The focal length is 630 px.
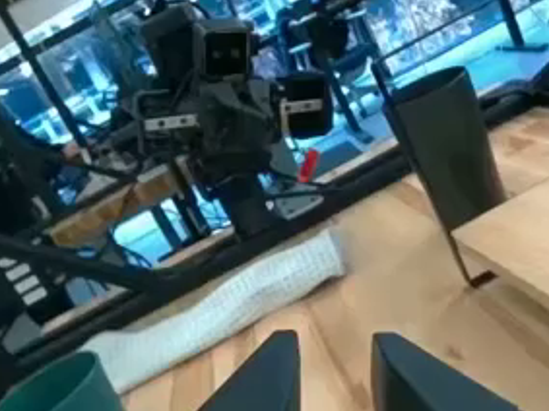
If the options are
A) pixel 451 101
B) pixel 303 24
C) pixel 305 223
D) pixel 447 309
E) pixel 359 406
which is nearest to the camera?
pixel 359 406

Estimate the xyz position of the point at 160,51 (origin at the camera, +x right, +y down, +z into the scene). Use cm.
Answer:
(-10.8, -14.5, 61.3)

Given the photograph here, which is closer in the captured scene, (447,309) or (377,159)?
(447,309)

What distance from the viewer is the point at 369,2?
4.463 metres

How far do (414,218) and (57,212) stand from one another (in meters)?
1.620

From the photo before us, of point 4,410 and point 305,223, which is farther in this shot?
point 305,223

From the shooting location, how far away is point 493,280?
461 millimetres

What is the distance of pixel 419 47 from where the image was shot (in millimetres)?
4551

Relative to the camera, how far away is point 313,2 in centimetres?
444.6

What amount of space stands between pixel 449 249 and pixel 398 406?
0.471 metres

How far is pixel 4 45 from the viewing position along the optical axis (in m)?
3.716

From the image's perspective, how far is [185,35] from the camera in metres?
0.615

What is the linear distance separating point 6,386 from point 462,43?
4.373 m

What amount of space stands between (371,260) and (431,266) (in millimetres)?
79

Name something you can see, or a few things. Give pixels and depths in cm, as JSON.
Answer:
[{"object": "black tumbler", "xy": [451, 148], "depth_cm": 52.1}, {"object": "pale folded cloth", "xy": [235, 299], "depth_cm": 61.9}]

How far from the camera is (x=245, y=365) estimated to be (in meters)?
0.086

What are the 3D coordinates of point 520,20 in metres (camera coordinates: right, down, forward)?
(1.753, -1.309, 4.516)

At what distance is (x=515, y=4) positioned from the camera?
4.499 meters
